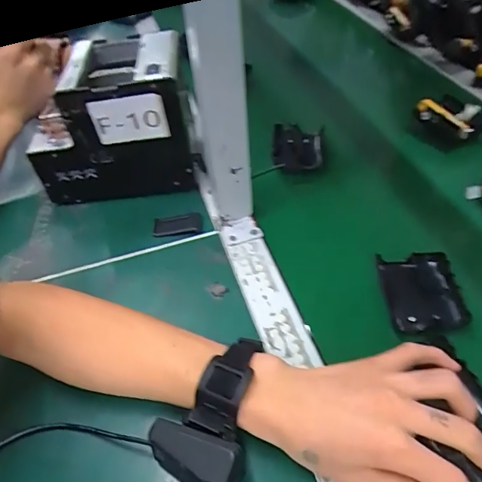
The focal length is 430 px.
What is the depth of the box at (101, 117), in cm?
51.4
